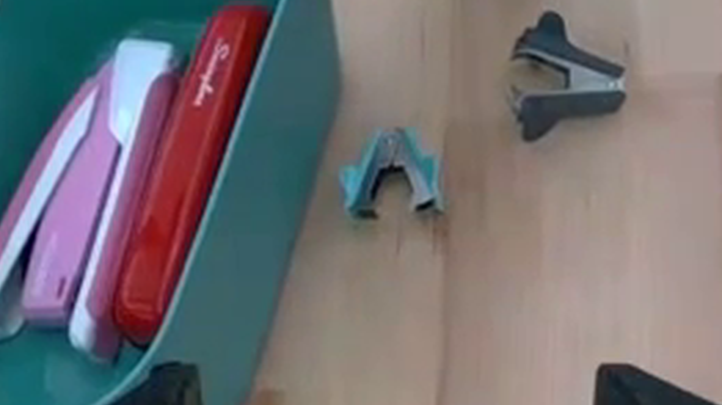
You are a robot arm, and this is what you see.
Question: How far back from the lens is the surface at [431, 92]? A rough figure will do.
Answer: 459 millimetres

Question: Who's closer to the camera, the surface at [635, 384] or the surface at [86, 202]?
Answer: the surface at [635, 384]

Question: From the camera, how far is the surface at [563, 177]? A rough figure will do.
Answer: 420 millimetres

